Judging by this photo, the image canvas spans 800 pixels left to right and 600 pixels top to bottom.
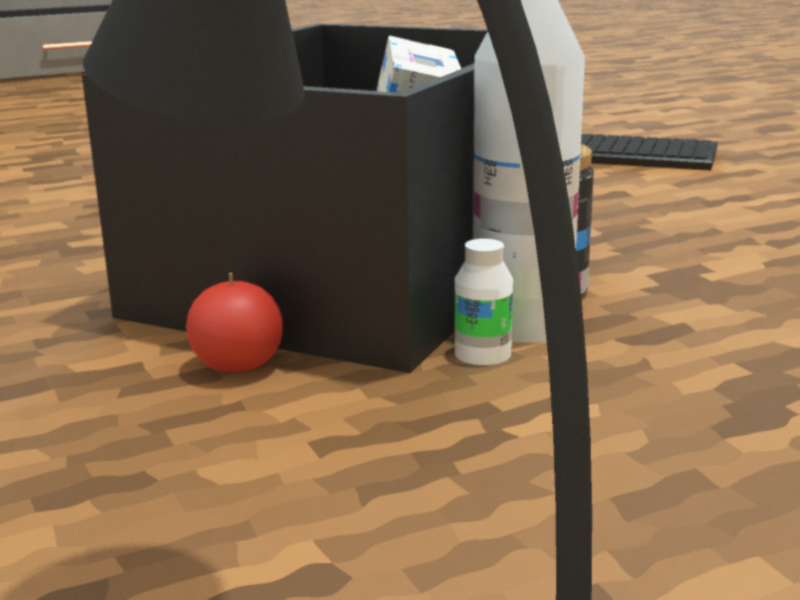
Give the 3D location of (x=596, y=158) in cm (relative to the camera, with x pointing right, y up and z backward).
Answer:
(27.7, 19.9, -144.9)

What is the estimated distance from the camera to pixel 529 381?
0.803m

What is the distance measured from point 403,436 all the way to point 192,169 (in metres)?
0.293

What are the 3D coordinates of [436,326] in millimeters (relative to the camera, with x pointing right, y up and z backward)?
(30, -22, -857)

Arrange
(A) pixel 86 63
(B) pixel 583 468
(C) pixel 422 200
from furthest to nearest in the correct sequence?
(C) pixel 422 200 > (A) pixel 86 63 > (B) pixel 583 468

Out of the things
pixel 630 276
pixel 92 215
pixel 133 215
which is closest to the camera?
pixel 133 215

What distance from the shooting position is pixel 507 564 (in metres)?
0.583

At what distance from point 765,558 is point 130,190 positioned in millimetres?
581

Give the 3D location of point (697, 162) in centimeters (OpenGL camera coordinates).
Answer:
(40.6, 18.8, -140.6)

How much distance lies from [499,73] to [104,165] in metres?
0.347

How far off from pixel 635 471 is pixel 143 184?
0.471 meters

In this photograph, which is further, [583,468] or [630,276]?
[630,276]

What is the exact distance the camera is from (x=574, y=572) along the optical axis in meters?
0.436

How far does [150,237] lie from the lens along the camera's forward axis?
890 millimetres

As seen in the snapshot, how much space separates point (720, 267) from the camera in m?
1.041

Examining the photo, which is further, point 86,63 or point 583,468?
point 86,63

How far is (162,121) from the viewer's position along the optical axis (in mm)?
842

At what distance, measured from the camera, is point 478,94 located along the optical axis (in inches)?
32.59

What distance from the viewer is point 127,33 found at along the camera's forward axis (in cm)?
46.2

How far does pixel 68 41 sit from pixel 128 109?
154.7cm

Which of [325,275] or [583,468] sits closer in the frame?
[583,468]

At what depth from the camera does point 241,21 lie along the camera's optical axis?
1.511 feet

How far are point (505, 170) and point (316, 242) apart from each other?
0.162 metres
